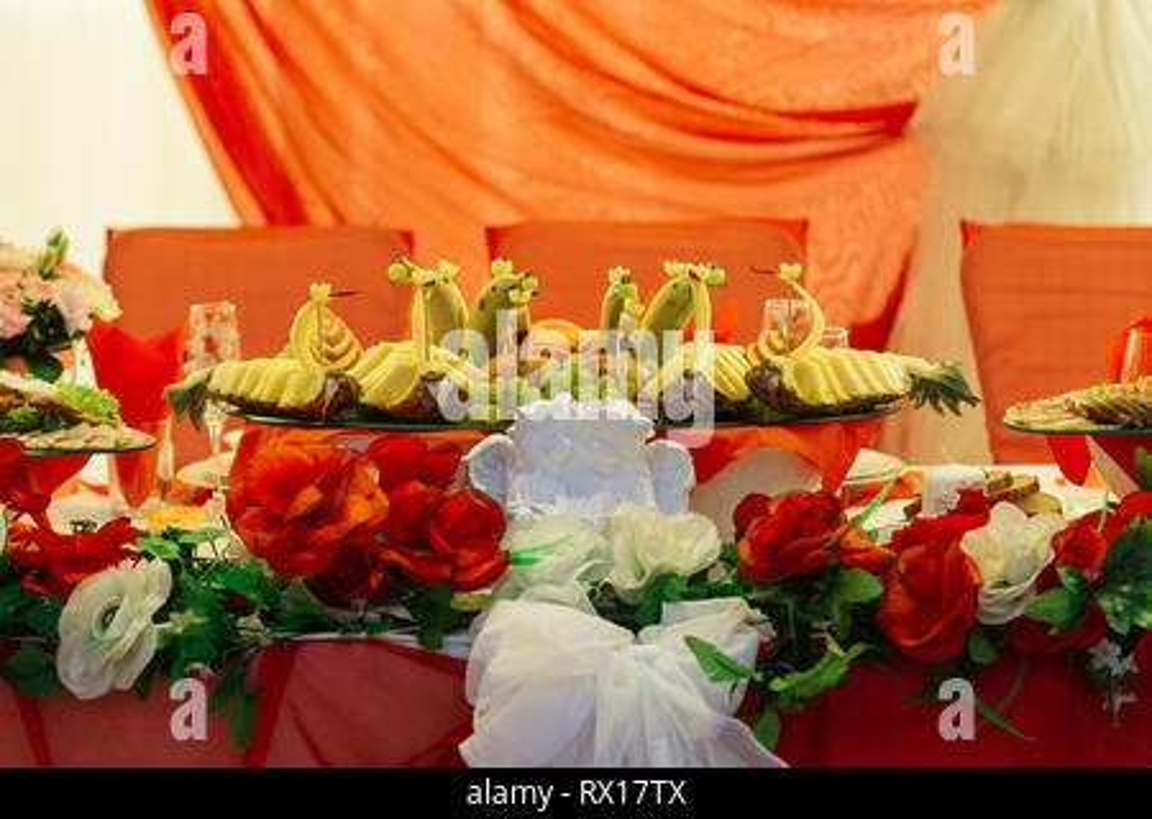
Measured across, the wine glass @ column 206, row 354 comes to 0.06 m.
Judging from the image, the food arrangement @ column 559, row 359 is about 0.79 m long.
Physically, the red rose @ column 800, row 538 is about 0.13 m in length.
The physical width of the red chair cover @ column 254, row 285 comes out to 0.44 m.
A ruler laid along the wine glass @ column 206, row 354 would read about 0.22 m.
